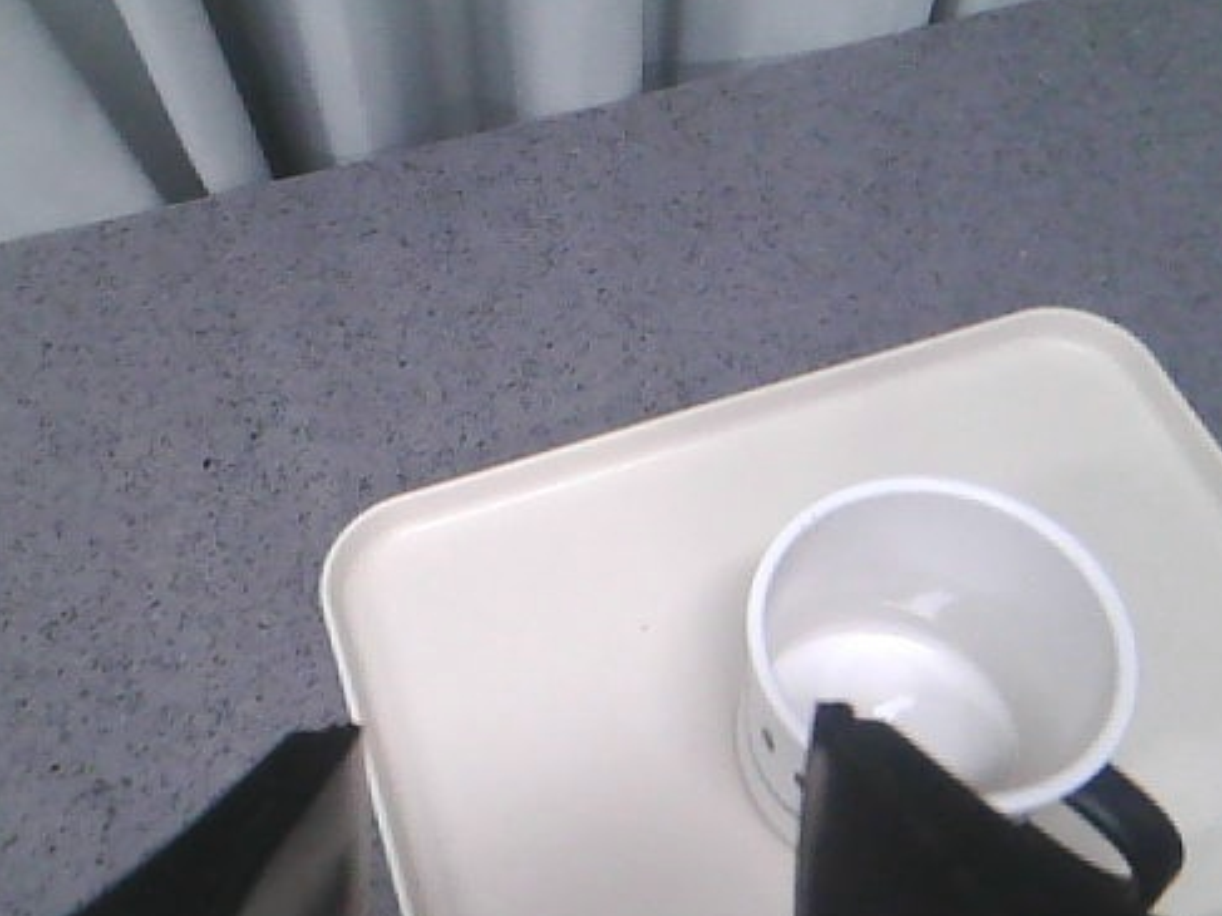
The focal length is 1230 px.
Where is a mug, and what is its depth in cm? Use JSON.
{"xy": [924, 603], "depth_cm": 36.4}
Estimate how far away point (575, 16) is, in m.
0.501
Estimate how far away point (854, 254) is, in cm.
48.8
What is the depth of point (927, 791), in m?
0.098
